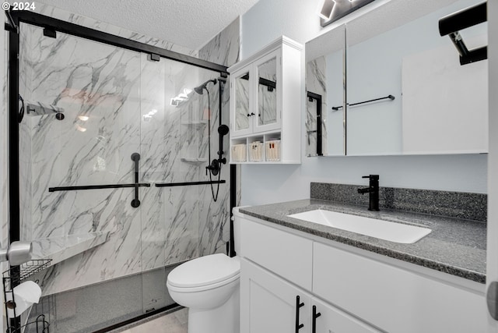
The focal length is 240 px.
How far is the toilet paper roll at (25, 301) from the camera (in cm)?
129.3
